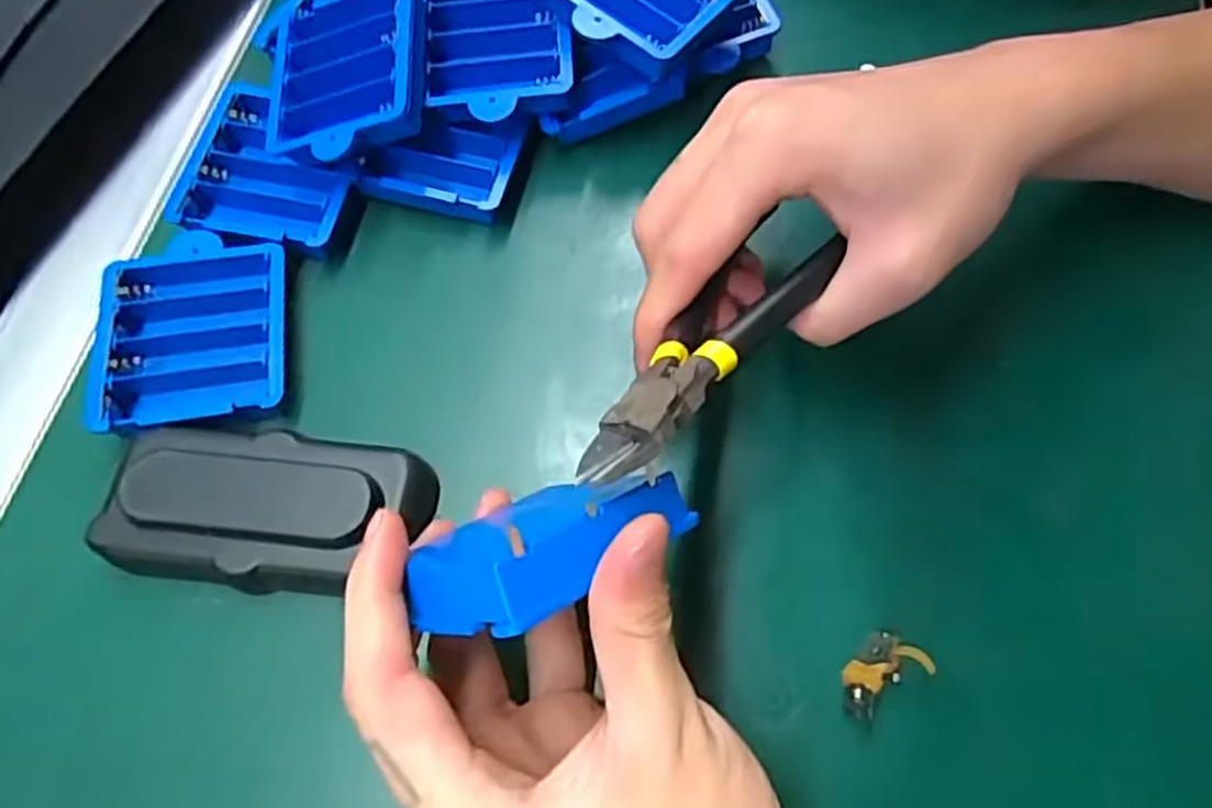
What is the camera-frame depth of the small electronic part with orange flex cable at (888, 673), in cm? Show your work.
Opposite edges: (845, 711), (928, 653)
Physical size across the view ≈ 3.2 cm
Size in pixels = √((928 - 845)² + (711 - 653)²) = 101 px
Focal length ≈ 800 px
Depth = focal length × physical size / size in pixels = 800 × 3.2 / 101 = 25.3 cm
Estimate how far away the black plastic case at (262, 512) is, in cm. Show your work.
Opposite edges: (112, 482), (421, 532)
Physical size across the view ≈ 10.6 cm
Size in pixels = √((421 - 112)² + (532 - 482)²) = 313 px
Depth = focal length × physical size / size in pixels = 800 × 10.6 / 313 = 27.1 cm
